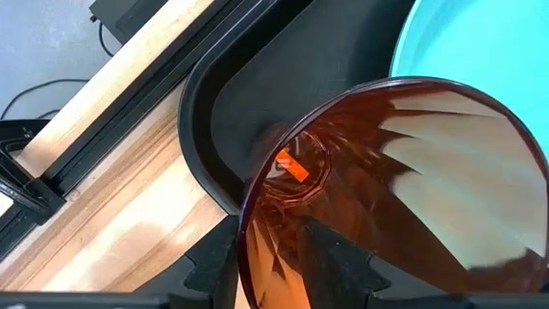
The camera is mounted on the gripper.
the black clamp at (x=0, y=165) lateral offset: left by 17.0 cm
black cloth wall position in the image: no black cloth wall visible
